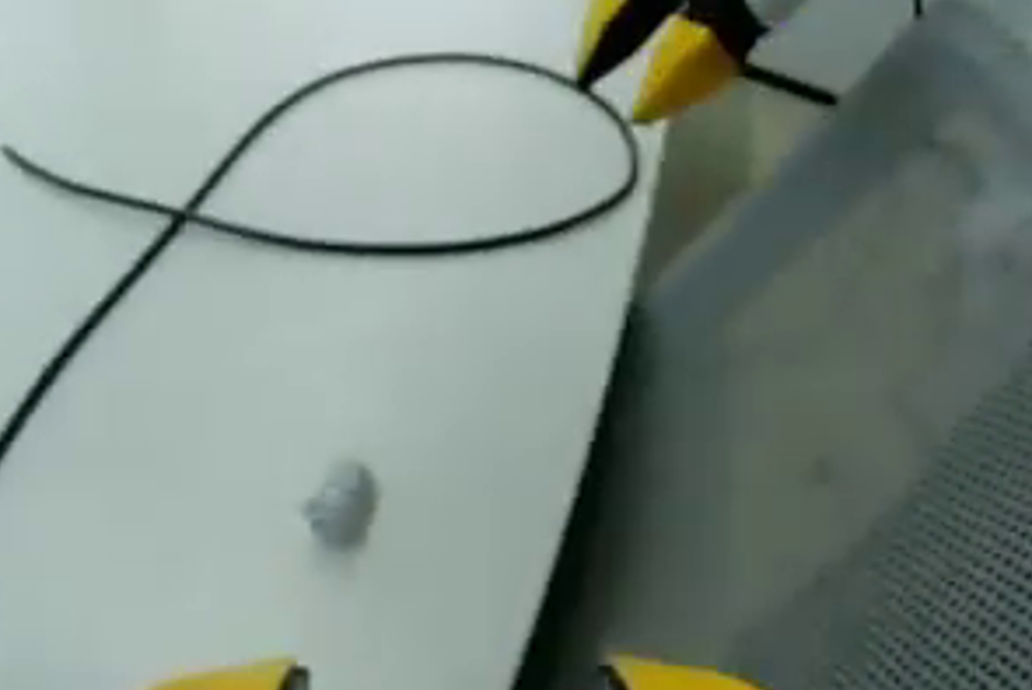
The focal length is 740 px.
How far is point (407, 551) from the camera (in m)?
0.295
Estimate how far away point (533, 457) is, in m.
0.332
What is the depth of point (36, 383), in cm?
32.3
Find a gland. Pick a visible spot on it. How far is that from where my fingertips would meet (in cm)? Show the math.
Where the fingertips would meet: pixel (469, 685), depth ≈ 11.6 cm
Gland: pixel (341, 506), depth ≈ 30.2 cm
Forward = object depth - fingertip depth = 30.2 - 11.6 = 18.6 cm
Right of the fingertips ≈ -4.8 cm
Down from the fingertips ≈ 1.1 cm
Distance = √(forward² + right² + down²) = √(18.6² + (-4.8)² + 1.1²) = 19.2 cm
